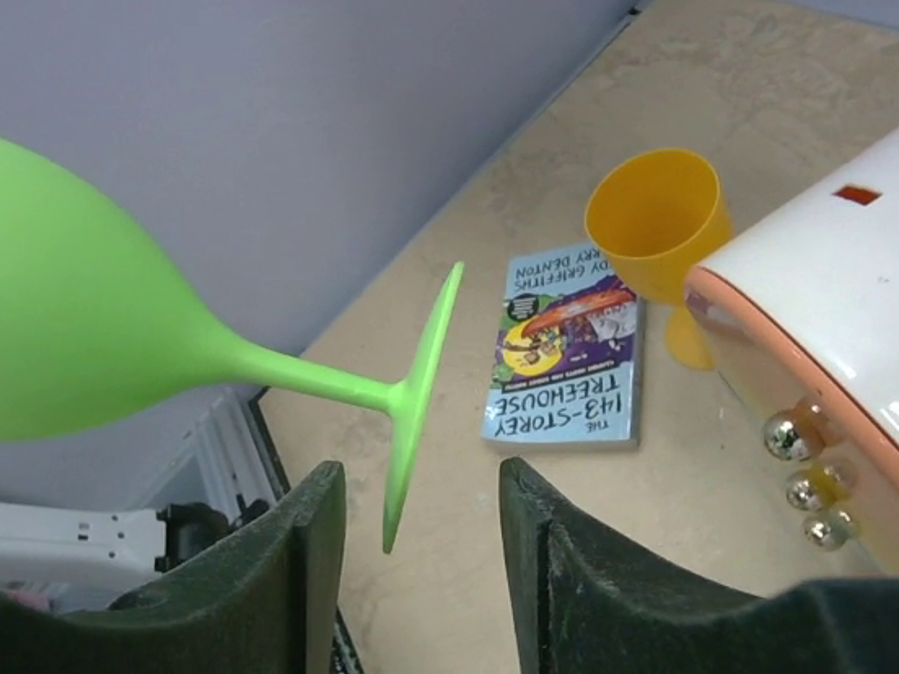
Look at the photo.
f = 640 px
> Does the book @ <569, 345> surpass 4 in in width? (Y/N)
Y
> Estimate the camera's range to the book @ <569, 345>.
Around 56.4 cm
